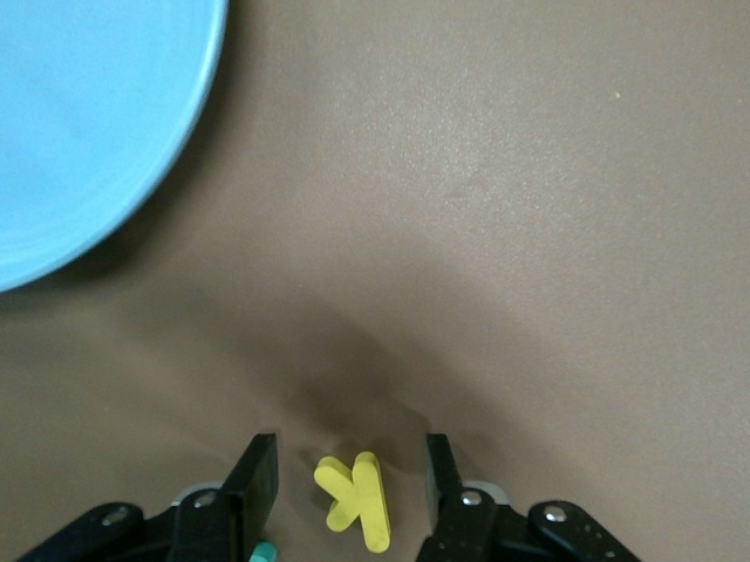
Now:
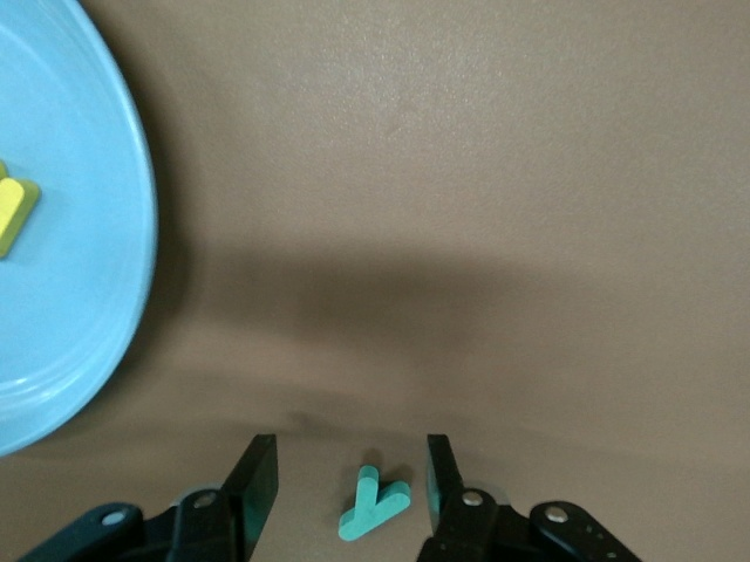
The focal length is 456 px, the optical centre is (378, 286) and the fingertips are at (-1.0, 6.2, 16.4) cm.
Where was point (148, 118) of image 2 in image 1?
[228, 56]
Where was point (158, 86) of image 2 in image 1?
[256, 33]
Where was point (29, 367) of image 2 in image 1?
out of view
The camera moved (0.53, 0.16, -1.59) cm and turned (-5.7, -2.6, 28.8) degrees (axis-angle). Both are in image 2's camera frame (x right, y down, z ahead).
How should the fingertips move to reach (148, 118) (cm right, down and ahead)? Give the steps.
In image 1: (228, 56)
Lens distortion: small
With the camera's turn undone = (228, 56) rotated by (5.7, 2.6, -28.8) degrees = (138, 104)
Disparity in y = 104 − 118 = -14 px
Pixels from centre = 104 − 286 = -182 px
Depth = (focal length × move down − pixels from centre × move ahead) / disparity = (456 × 0.16 − (-182) × (-1.59)) / (-14) = (72.96 − 289.38) / (-14) = -216.42 / (-14) = 15.5 cm
Right of the camera = (x − centre x) × depth / focal length = (148 − 378) × 15.5 / 456 = -7.8 cm
Down from the camera = (y − centre y) × depth / focal length = (118 − 286) × 15.5 / 456 = -5.7 cm
Offset = (right, down, depth) − fingertips = (-7.8, -5.7, 15.5) − (-1.0, 6.2, 16.4) = (-6.8, -11.9, -0.9) cm
Is that point where the fingertips would close? no
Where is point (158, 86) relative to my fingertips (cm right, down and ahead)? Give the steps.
In image 1: (256, 33)
Lens distortion: small, but the parallax is too slight for a reliable depth
Depth ≈ 15.9 cm
Right of the camera ≈ -7.8 cm
Down from the camera ≈ -7.1 cm
Offset = (right, down, depth) − fingertips = (-7.8, -7.1, 15.9) − (-1.0, 6.2, 16.4) = (-6.8, -13.3, -0.5) cm
Is that point where the fingertips would close? no
